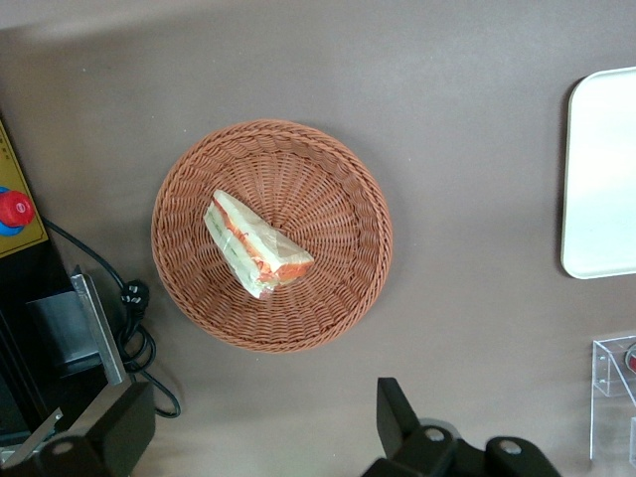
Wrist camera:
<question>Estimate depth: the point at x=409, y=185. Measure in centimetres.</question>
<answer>49.4 cm.</answer>
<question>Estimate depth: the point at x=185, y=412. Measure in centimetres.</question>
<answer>57.7 cm.</answer>
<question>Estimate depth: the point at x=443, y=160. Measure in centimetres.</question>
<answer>48.7 cm.</answer>
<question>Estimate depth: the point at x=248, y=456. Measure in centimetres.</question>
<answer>59.7 cm.</answer>
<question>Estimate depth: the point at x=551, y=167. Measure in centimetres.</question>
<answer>49.0 cm.</answer>
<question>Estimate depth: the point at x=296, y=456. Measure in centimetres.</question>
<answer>59.7 cm.</answer>
